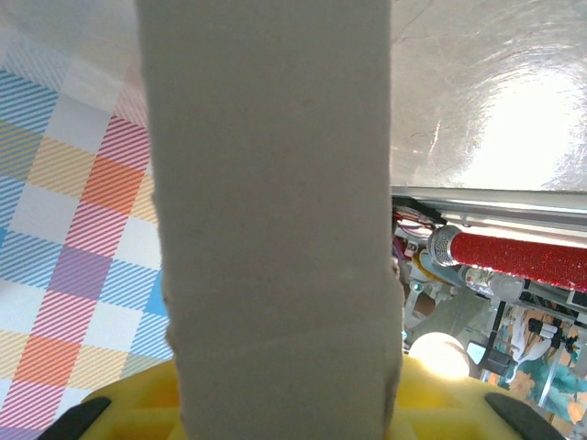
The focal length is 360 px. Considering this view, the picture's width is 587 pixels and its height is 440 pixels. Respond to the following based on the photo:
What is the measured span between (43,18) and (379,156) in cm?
29.7

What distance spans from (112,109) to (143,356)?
1.574ft

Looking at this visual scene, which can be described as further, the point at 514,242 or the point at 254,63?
the point at 514,242

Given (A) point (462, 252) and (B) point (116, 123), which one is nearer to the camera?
(A) point (462, 252)

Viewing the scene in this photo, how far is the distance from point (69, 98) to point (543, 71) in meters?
0.711

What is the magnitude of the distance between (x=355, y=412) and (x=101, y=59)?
1.092 feet

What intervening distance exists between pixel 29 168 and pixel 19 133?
2.34 inches

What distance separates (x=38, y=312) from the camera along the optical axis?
2.133 ft

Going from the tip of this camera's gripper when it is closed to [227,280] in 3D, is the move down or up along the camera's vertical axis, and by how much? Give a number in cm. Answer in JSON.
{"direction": "up", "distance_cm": 2.6}

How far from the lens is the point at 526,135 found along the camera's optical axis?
0.166 metres

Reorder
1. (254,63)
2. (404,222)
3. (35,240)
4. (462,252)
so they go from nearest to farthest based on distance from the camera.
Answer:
(254,63)
(462,252)
(404,222)
(35,240)

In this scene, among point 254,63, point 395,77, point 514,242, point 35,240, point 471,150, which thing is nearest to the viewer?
point 254,63

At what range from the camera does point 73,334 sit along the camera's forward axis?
0.676m

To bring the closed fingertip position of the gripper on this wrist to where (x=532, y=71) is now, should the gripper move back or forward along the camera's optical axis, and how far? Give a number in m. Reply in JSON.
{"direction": "forward", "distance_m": 0.029}

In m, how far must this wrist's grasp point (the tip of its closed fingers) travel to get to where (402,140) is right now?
0.181

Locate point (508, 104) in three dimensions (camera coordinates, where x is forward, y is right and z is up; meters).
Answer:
(0.147, 0.090, 0.048)

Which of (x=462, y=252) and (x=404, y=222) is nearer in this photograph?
(x=462, y=252)

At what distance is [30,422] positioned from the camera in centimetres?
66.9

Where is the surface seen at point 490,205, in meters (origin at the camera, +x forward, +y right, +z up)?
(0.318, 0.178, 0.014)

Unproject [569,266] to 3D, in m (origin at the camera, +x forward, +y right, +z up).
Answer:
(0.317, 0.248, -0.040)

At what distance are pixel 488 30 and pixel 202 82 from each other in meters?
0.102

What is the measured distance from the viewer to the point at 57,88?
1.744 ft

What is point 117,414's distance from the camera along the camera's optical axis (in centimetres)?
5.9

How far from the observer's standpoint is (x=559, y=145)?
6.49 inches

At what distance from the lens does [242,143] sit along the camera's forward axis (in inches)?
2.09

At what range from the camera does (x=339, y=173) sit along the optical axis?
5.4 cm

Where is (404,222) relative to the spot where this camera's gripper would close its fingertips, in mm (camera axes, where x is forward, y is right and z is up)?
(423, 164, 34)
